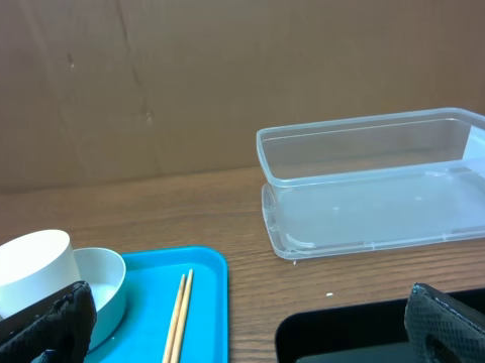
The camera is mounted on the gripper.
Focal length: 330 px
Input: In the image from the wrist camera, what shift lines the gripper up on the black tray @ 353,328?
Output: Right by 84 millimeters, down by 148 millimeters.
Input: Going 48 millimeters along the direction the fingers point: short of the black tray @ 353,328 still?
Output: Yes.
